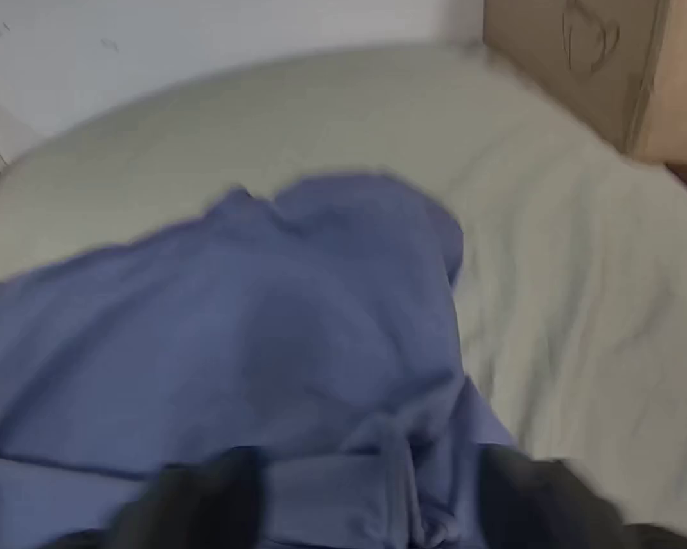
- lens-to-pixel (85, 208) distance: 42 cm
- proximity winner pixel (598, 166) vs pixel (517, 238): Pixel (517, 238)
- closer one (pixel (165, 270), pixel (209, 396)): Pixel (209, 396)
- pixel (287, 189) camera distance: 28 cm
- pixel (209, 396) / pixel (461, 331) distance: 17 cm
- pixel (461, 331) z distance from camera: 22 cm
